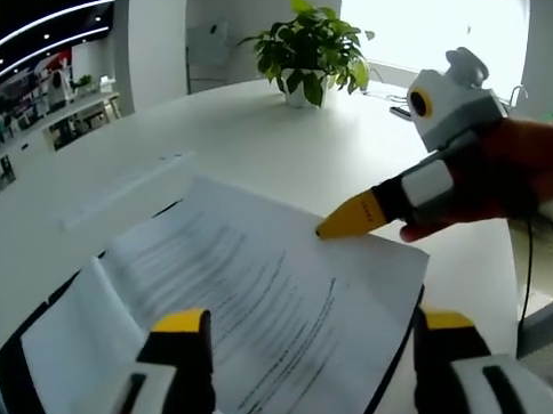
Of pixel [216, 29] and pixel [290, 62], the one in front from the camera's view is pixel [290, 62].
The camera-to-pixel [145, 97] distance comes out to two hundred twenty-one centimetres.
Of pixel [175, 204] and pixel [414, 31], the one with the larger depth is pixel [414, 31].
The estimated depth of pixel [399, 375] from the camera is fourteen centimetres.
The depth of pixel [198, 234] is twenty-six centimetres.
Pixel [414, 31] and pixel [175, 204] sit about two hundred thirty-seven centimetres from each other.
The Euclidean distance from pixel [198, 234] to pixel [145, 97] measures two hundred seventy centimetres.
